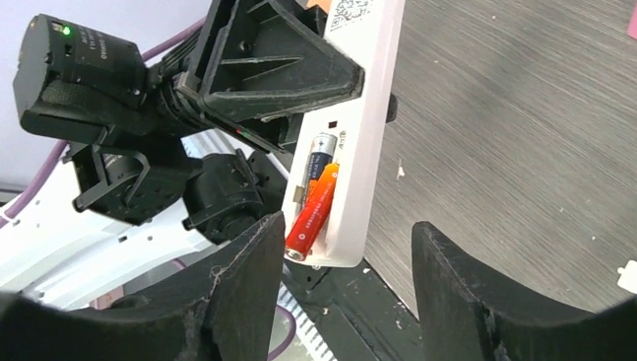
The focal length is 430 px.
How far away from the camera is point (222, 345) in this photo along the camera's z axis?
0.263 feet

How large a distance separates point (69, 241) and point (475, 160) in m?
0.37

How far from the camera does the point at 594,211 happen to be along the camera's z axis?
1.141 feet

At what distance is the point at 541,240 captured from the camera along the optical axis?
37.0 centimetres

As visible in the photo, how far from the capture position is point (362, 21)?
0.655 ft

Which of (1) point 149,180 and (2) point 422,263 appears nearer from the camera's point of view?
(2) point 422,263

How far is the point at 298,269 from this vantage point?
520mm

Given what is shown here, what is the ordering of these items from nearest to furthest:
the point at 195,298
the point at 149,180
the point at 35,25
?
1. the point at 195,298
2. the point at 35,25
3. the point at 149,180

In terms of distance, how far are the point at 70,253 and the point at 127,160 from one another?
0.376ft

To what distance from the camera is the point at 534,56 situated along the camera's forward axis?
0.40 m

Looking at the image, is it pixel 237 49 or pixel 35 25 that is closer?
pixel 237 49

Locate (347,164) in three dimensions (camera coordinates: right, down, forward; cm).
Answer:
(1.2, -0.7, 17.3)

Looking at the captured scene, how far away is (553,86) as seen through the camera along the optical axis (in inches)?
15.05

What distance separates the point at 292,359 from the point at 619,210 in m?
0.38

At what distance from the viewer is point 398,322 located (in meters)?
0.44

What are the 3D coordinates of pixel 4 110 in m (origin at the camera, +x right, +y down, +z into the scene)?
(-0.409, -0.091, 0.590)

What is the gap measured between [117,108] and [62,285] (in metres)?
0.22

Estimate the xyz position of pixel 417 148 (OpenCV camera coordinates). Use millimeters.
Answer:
(109, -35, 458)

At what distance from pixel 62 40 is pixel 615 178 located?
1.366 feet

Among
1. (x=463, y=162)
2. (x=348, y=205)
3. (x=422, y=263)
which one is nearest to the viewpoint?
(x=422, y=263)

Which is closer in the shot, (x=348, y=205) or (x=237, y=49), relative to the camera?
(x=348, y=205)

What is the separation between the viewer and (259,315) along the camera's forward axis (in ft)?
0.36

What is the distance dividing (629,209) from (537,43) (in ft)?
0.58
